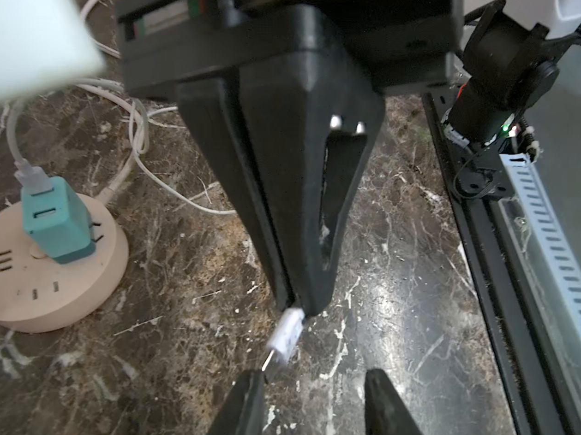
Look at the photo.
1. What lateral correction lines the TCP up with the round pink power strip at [12, 301]?
a. 21 cm to the right
b. 21 cm to the left
b
2. Test item: indicate whether the teal adapter at [58, 223] is located left or right of the gripper.
a. left
b. right
a
3. Should the end effector go left or right so it's aligned with the black frame rail at [491, 266]?
a. right
b. left
a
4. How far is it, along the gripper's heading, from the fingertips to the black frame rail at [491, 266]?
a. 10 cm
b. 20 cm
b
5. What advance is still needed to bring the fingertips level with the teal adapter at [58, 223]?
a. 11 cm
b. 31 cm
c. 7 cm
d. 19 cm
a
